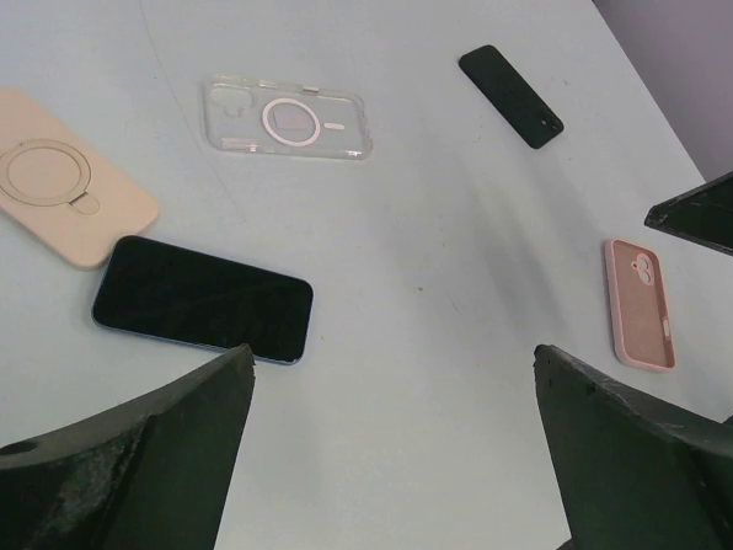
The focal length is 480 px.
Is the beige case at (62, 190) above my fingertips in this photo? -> Yes.
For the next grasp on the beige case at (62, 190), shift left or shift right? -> Confirmed: left.
